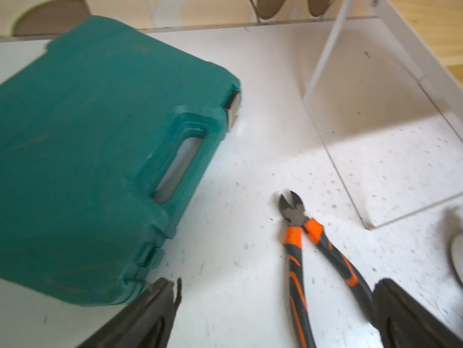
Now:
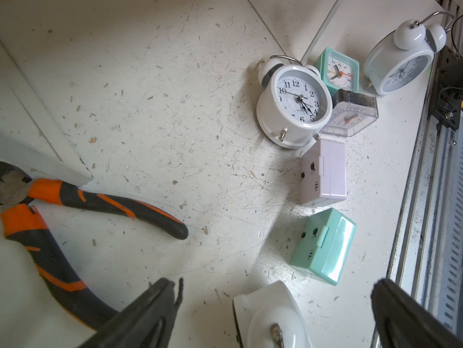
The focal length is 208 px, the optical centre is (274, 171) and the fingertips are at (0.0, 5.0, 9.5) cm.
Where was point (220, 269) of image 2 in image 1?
out of view
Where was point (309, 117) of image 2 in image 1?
out of view
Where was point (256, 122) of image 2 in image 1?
[448, 258]
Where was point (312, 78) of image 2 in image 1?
out of view
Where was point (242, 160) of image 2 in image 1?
[428, 284]
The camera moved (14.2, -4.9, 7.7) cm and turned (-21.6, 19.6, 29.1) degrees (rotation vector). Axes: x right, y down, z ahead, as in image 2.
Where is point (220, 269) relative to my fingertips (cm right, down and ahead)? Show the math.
In image 1: out of view, so can't triangulate
Estimated depth: about 20.5 cm
Right of the camera: about -5.4 cm
Down from the camera: about 9.1 cm
From the fingertips = (right, down, depth) - fingertips = (-5.4, 9.1, 20.5) - (0.0, 5.0, 9.5) = (-5.4, 4.1, 11.0) cm
Would the fingertips close on that exact spot? no
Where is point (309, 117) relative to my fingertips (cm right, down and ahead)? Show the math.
In image 1: out of view, so can't triangulate
Estimated depth: about 24.2 cm
Right of the camera: about 4.1 cm
Down from the camera: about -5.9 cm
From the fingertips = (right, down, depth) - fingertips = (4.1, -5.9, 24.2) - (0.0, 5.0, 9.5) = (4.1, -10.9, 14.7) cm
Would the fingertips close on that exact spot? no
